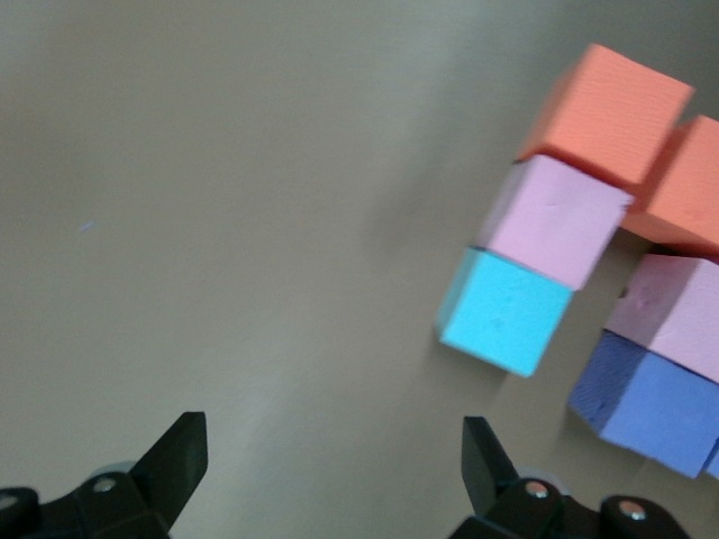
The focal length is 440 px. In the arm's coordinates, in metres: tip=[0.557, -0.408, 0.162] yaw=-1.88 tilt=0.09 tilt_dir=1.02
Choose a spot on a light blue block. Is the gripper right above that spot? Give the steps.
Light blue block: at (503, 311)
Going straight down, the gripper lands at: (370, 341)
Gap right in the picture ≈ 0.085 m
Gap up in the picture ≈ 0.032 m
Picture right, in the arm's axes = (cos(yaw), sin(yaw)) = (cos(-1.88), sin(-1.88)) = (-0.304, -0.953)
Picture up, in the arm's axes = (-sin(yaw), cos(yaw)) = (0.953, -0.304)
Move = gap right × picture right + gap up × picture up = 0.085 × (-0.304, -0.953) + 0.032 × (0.953, -0.304) = (0.005, -0.091) m
New position = tip + move = (0.557, -0.408) + (0.005, -0.091) = (0.562, -0.499) m
Length of the move = √(0.005² + (-0.091)²) = 0.091 m
Lined up (within 0.02 m)? 0.091 ≥ 0.02, so no
